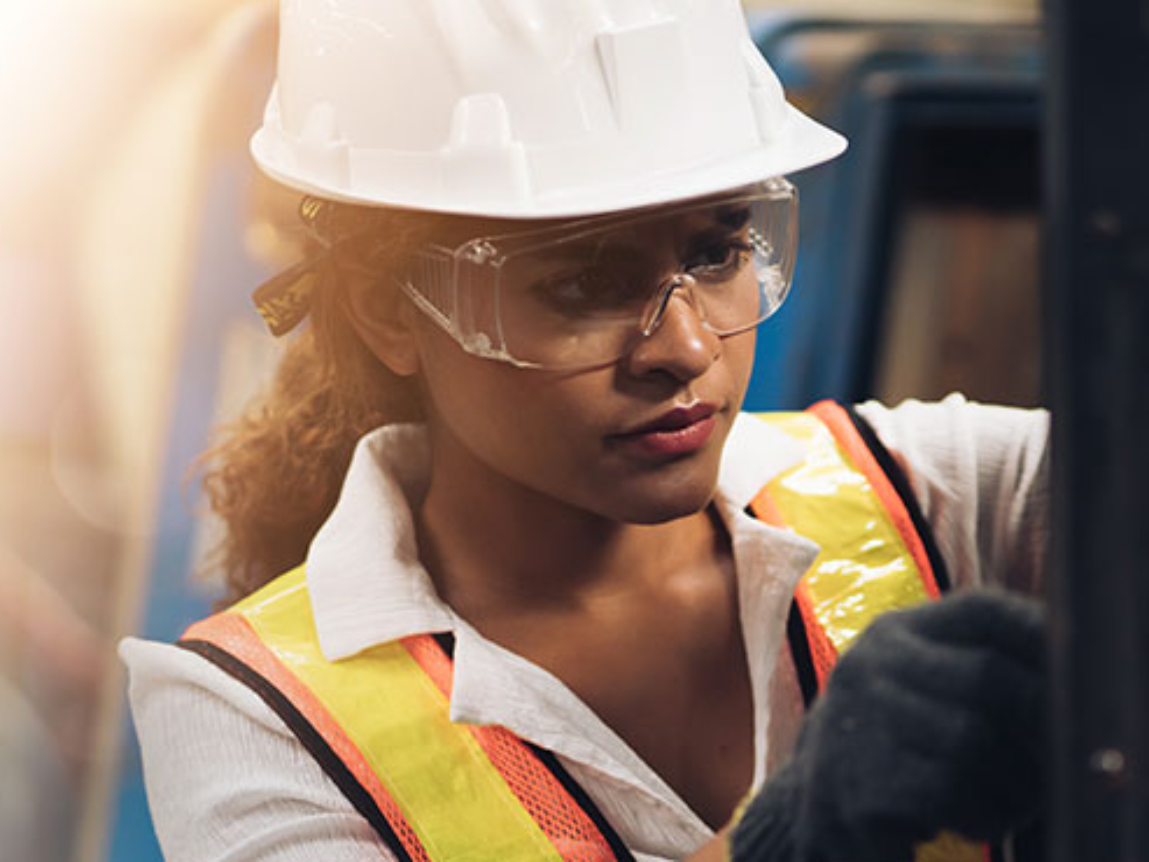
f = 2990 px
(1) Of the safety glasses and the black work glove, which is a longer way from the camera?
Solution: That's the safety glasses.
(2) real length of the safety glasses? Measure in metres.
Solution: Approximately 0.18 metres.
